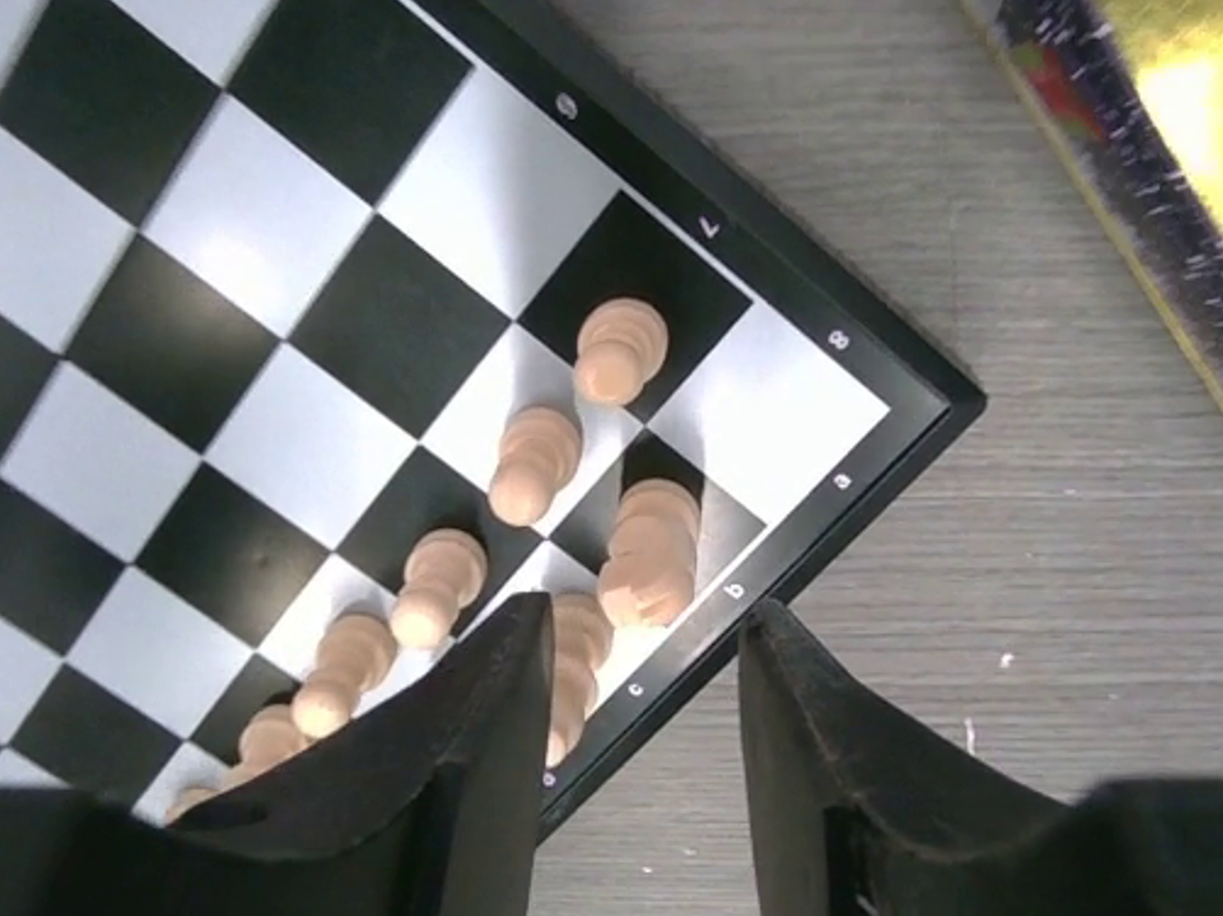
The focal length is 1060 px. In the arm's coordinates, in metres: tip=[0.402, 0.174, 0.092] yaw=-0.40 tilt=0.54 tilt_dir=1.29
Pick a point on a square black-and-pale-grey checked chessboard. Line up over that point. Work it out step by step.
Square black-and-pale-grey checked chessboard: pixel (181, 198)
Spot straight below the gripper: (656, 518)
Gap right in the image ≈ -0.088 m
Gap up in the image ≈ 0.053 m
Image right, in the arm's axes = (cos(yaw), sin(yaw)) = (cos(-0.40), sin(-0.40)) = (0.921, -0.389)
Image up, in the arm's axes = (-sin(yaw), cos(yaw)) = (0.389, 0.921)
Move = gap right × image right + gap up × image up = -0.088 × (0.921, -0.389) + 0.053 × (0.389, 0.921) = (-0.060, 0.083) m
Target = tip + move = (0.402, 0.174) + (-0.060, 0.083) = (0.342, 0.257) m
Length of the move = √((-0.060)² + 0.083²) = 0.102 m
Lined up already (within 0.02 m)? 0.102 ≥ 0.02, so no
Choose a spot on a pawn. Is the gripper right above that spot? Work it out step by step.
Pawn: pixel (447, 561)
Spot straight below the gripper: (656, 518)
Gap right in the image ≈ -0.042 m
Gap up in the image ≈ -0.014 m
Image right, in the arm's axes = (cos(yaw), sin(yaw)) = (cos(-0.40), sin(-0.40)) = (0.921, -0.389)
Image up, in the arm's axes = (-sin(yaw), cos(yaw)) = (0.389, 0.921)
Move = gap right × image right + gap up × image up = -0.042 × (0.921, -0.389) + (-0.014) × (0.389, 0.921) = (-0.044, 0.003) m
Target = tip + move = (0.402, 0.174) + (-0.044, 0.003) = (0.358, 0.177) m
Length of the move = √((-0.044)² + 0.003²) = 0.044 m
Lined up (within 0.02 m)? 0.044 ≥ 0.02, so no
